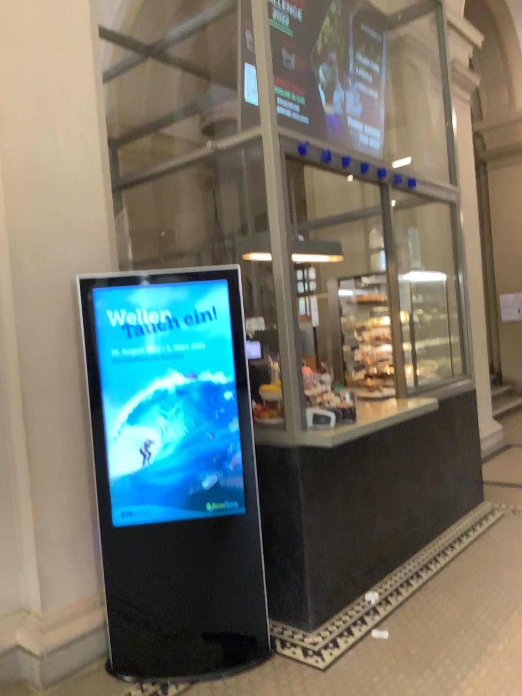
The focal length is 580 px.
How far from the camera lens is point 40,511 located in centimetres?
271

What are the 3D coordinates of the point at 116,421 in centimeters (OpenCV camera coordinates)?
(-68, 35, 272)

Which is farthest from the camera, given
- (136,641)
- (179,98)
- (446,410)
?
(446,410)

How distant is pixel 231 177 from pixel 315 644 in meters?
2.79

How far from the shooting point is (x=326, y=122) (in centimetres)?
404

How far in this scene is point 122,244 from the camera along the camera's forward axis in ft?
10.5

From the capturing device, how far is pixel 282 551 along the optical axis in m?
2.96

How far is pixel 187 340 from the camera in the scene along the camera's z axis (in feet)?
8.99

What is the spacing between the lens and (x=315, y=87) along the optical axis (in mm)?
3975

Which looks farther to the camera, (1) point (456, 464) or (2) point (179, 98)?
(1) point (456, 464)

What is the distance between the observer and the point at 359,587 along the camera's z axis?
3262 mm

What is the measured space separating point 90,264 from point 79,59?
3.41 ft

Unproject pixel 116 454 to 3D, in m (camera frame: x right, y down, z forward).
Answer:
(-0.68, 0.50, 2.72)

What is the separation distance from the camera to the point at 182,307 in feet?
8.98

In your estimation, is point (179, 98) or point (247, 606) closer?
point (247, 606)

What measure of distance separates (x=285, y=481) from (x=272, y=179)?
1.50m

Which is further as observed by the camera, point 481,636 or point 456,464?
point 456,464

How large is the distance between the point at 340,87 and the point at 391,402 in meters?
2.35

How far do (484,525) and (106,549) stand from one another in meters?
2.78

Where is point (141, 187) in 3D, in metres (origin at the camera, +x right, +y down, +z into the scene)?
(-0.80, -1.06, 3.90)

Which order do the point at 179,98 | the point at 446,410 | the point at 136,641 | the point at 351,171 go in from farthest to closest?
the point at 446,410, the point at 179,98, the point at 351,171, the point at 136,641

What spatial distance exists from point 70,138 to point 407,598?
2.98 meters

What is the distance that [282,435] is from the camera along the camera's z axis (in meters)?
2.94
